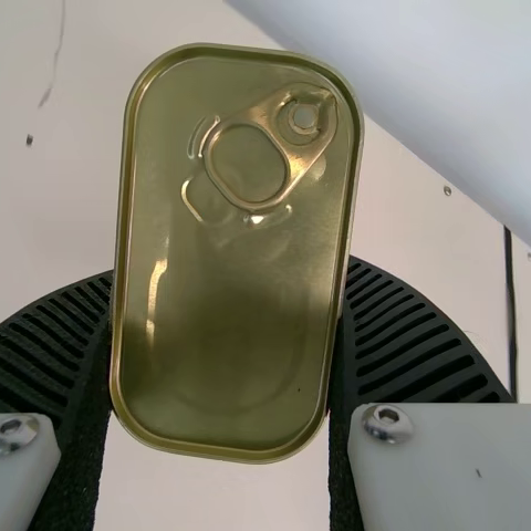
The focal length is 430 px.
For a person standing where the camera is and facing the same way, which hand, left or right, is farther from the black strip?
left
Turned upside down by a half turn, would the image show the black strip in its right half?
no
